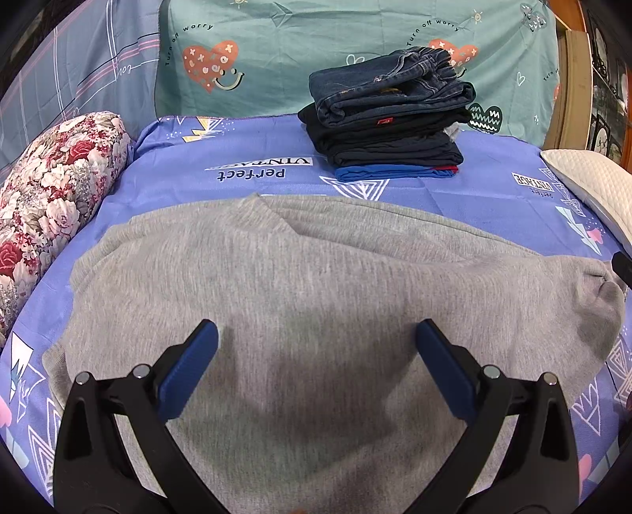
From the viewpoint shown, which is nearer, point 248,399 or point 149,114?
point 248,399

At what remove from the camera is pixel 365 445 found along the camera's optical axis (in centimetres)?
9.2

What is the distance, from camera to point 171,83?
0.434 meters

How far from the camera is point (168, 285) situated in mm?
124

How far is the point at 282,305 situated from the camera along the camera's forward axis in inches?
4.63

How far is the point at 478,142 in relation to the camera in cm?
43.9

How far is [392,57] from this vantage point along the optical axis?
0.927 feet

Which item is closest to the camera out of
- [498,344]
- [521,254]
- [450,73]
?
[498,344]

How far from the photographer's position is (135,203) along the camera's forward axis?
12.84 inches

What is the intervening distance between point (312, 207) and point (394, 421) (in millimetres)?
208

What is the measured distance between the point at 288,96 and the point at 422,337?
22.37 inches

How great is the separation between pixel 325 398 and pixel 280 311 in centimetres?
4.8

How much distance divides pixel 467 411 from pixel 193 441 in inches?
4.87

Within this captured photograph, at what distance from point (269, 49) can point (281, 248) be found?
529 mm

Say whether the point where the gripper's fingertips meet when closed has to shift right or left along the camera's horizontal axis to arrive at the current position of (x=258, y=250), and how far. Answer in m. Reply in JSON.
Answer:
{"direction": "left", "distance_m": 0.031}

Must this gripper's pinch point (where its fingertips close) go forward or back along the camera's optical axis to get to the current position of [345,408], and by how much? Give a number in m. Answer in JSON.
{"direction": "back", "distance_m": 0.032}

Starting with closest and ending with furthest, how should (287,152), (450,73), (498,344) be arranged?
(498,344), (450,73), (287,152)

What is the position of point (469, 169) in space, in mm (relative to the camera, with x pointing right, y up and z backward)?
(293, 158, -376)

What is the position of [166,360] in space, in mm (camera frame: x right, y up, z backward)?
(-56, -41, -73)

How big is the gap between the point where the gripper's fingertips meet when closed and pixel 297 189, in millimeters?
231

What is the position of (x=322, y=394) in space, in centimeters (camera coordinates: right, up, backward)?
(0.3, -6.6, -10.1)

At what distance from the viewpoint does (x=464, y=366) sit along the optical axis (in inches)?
2.79

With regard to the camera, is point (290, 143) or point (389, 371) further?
point (290, 143)

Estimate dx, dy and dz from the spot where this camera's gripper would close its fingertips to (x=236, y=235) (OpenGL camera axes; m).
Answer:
(-0.046, 0.045, -0.005)

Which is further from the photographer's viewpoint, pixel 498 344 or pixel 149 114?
pixel 149 114

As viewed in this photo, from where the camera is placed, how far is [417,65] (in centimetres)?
24.4

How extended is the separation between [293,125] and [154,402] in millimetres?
531
